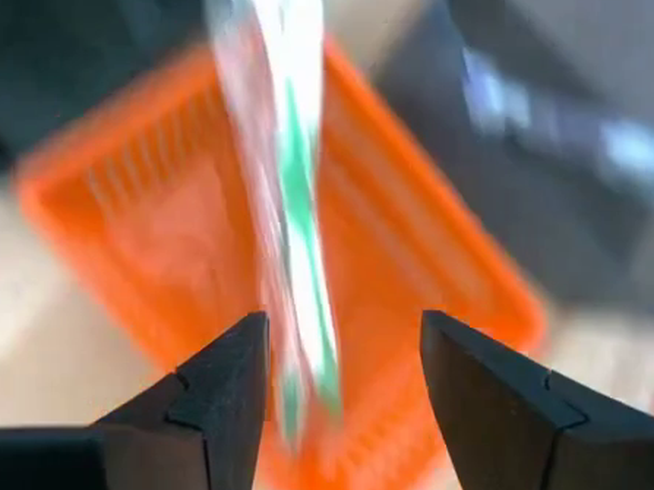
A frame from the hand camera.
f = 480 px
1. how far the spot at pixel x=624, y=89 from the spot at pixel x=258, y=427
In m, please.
0.280
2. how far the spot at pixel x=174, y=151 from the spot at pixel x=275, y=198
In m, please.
0.049
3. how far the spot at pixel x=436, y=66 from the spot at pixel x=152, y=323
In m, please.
0.197
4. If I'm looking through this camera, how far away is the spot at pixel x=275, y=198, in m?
0.171
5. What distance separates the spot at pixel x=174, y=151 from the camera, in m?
0.185
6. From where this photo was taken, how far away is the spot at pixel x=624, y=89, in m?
0.271
